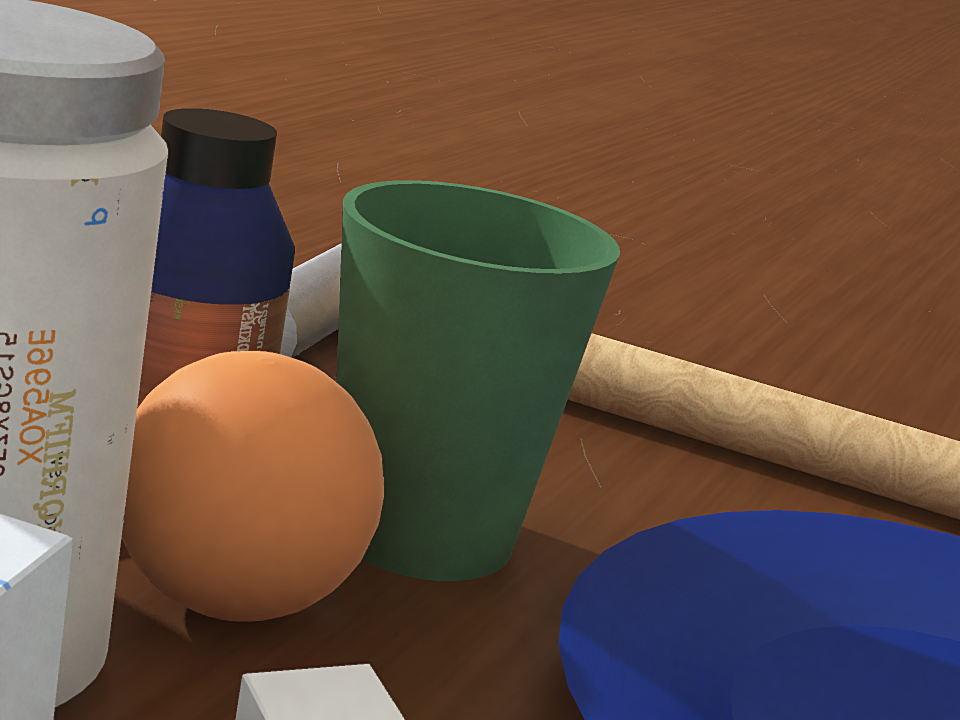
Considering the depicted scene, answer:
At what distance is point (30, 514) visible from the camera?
0.315 metres

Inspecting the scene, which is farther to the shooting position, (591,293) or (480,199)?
(480,199)

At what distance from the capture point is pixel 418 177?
0.820m

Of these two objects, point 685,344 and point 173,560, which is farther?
point 685,344

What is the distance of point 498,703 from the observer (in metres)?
0.384

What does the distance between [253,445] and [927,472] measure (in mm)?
256

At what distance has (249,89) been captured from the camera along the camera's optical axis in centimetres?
93.3

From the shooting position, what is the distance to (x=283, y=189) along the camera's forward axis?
0.755 m

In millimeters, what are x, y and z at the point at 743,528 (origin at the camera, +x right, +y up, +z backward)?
(76, -48, -465)

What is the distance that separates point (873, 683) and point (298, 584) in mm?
153

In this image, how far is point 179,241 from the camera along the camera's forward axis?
41.8 centimetres

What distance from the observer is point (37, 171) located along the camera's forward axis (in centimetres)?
29.0

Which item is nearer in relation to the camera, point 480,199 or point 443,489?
point 443,489

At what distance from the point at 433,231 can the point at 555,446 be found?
10.7cm

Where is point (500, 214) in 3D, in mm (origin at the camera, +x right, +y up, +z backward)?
(6, 41, -457)

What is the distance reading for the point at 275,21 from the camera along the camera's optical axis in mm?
1146

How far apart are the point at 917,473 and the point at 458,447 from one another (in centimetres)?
18.6

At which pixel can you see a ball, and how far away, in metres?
(251, 486), 0.361 metres
